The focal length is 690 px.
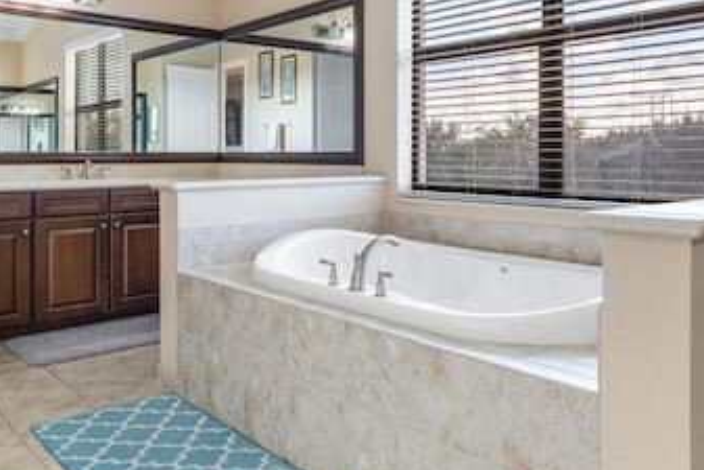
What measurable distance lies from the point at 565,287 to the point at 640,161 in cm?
57

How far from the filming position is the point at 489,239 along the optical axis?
3.16m

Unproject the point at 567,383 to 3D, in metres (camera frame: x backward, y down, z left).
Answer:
(-1.55, 0.33, -0.49)

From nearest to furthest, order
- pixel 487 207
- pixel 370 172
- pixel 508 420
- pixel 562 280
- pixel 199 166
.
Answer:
pixel 508 420 < pixel 562 280 < pixel 487 207 < pixel 370 172 < pixel 199 166

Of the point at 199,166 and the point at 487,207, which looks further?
the point at 199,166

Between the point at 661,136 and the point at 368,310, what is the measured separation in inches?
51.6

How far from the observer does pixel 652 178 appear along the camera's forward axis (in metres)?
2.56

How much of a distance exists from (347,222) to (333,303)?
1.26m

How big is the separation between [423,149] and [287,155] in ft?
3.84

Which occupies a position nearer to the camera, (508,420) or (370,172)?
(508,420)

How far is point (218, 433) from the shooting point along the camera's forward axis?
107 inches

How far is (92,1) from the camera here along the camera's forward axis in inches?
173

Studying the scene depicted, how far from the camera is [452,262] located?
306 cm

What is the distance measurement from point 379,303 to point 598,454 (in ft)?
2.78

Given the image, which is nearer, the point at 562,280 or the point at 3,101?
the point at 562,280

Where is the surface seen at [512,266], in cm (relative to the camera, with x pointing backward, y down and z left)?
(-284, 13, -67)

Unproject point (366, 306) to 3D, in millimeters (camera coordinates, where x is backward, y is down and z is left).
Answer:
(-2202, 219, -52)

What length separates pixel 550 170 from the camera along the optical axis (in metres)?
2.95

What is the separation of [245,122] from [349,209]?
1.54 meters

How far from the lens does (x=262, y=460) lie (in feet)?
8.14

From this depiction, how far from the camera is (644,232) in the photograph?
1.34 metres

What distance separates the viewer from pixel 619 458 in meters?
1.43

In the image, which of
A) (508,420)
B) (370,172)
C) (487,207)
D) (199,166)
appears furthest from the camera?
(199,166)
